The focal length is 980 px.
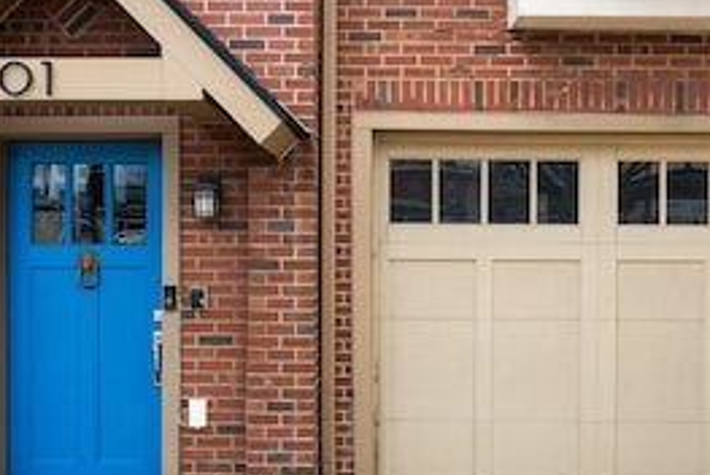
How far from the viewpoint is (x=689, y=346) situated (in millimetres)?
6331

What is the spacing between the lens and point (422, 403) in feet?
20.9

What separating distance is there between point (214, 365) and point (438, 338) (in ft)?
4.79

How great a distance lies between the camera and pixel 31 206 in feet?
20.3

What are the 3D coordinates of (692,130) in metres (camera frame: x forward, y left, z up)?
(6.18, -2.16, 0.68)

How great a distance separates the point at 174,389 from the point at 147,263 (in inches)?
31.2

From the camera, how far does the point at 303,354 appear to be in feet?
19.3

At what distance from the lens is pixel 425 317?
20.9 feet

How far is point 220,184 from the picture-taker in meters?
5.98

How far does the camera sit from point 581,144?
249 inches

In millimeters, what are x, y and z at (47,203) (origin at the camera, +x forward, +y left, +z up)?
(6174, 1893, 206)

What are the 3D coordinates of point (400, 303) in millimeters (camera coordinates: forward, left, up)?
(6387, -306, -433)

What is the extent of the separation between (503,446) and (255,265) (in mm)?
2034

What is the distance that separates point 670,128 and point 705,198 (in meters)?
0.57

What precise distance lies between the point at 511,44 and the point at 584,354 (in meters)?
2.06

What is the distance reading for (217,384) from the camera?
5.96m

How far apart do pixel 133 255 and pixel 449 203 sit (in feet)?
6.64

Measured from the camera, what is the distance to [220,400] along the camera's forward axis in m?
5.95
